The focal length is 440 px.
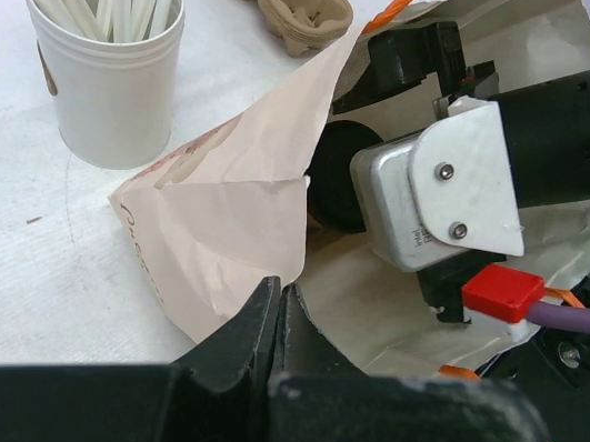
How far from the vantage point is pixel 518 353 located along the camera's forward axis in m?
0.47

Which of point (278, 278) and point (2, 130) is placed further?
point (2, 130)

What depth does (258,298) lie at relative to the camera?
12.3 cm

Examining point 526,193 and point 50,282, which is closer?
point 526,193

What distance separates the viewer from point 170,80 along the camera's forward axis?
37.6 centimetres

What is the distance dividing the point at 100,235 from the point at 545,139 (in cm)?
35.0

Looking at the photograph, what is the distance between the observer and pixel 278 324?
0.10 m

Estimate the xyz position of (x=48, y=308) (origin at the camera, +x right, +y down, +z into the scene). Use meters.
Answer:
(-0.200, 0.071, 0.349)

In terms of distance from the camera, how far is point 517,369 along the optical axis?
457mm

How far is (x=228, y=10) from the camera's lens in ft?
1.89

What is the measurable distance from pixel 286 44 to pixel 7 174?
0.36 metres

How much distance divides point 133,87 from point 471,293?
0.962ft

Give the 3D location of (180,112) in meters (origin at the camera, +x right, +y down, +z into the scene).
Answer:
(-0.124, -0.117, 0.478)

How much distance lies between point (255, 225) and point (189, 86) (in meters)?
0.39

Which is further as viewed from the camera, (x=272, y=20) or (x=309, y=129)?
(x=272, y=20)

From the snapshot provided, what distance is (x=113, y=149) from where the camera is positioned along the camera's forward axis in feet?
1.32

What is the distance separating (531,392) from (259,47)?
510 mm

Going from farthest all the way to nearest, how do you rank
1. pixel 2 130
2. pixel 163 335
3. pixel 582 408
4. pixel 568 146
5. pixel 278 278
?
pixel 582 408 > pixel 2 130 > pixel 163 335 > pixel 568 146 > pixel 278 278

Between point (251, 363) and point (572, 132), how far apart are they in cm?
17.0

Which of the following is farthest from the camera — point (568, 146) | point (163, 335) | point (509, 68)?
point (163, 335)

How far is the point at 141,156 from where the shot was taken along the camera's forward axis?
42.4 cm

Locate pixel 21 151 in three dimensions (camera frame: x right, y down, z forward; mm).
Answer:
(-253, -64, 404)

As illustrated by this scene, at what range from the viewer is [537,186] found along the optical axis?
0.19 metres
